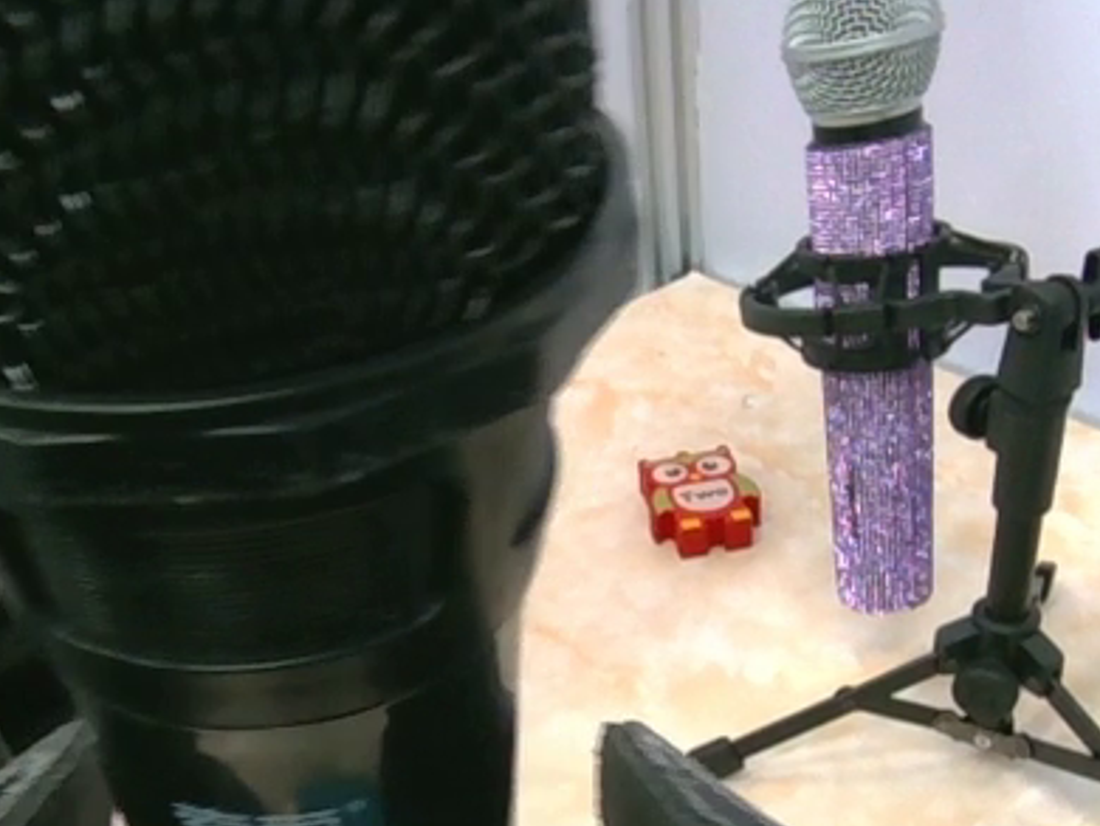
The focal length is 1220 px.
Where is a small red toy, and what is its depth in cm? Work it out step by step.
Position in the image: (700, 497)
Endpoints: (648, 513), (756, 491)
Span in the image = √((756 - 648)² + (513 - 491)²) = 110 px
Physical span ≈ 5.5 cm
Distance = focal length · physical span / span in the image = 1220 · 5.5 / 110 = 61.0 cm
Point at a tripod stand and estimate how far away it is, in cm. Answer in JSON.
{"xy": [999, 658], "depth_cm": 43.1}
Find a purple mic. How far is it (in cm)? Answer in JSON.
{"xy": [867, 18], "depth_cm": 38.5}
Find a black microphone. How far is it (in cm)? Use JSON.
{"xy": [210, 145], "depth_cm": 6.2}
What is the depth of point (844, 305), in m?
0.41
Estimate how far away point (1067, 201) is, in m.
0.63
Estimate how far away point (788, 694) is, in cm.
52.4
